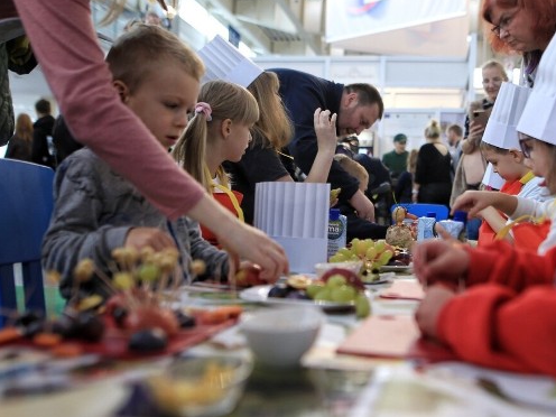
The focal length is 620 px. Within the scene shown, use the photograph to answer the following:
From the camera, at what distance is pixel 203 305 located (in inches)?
41.2

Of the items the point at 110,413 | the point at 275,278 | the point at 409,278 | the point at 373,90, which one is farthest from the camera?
the point at 373,90

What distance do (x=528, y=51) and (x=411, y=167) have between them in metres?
5.47

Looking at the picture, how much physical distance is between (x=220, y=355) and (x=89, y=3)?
0.83 m

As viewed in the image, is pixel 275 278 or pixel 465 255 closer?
pixel 465 255

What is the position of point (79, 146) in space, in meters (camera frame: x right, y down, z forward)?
(-0.66, -0.21, 2.14)

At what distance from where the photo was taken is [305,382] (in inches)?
24.6

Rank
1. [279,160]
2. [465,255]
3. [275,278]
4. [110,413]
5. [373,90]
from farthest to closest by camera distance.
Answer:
[373,90]
[279,160]
[275,278]
[465,255]
[110,413]

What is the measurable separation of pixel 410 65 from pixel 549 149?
7.45 m

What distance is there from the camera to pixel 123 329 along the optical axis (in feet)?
2.76

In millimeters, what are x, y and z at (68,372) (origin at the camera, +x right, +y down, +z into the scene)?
(-212, 168, 647)

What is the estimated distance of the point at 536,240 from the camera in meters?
1.51

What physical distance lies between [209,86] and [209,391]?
1.81m

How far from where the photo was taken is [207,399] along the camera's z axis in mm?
530

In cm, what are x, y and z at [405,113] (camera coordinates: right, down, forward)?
(184, -136, 880)

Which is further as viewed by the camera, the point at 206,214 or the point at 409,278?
the point at 409,278

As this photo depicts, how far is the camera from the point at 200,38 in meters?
9.22

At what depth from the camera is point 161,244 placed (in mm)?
1091

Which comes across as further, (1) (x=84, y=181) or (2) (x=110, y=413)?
(1) (x=84, y=181)

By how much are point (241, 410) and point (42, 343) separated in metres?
0.32

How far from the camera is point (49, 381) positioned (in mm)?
611

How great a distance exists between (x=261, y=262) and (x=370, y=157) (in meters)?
4.12

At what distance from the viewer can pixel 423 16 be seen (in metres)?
5.04
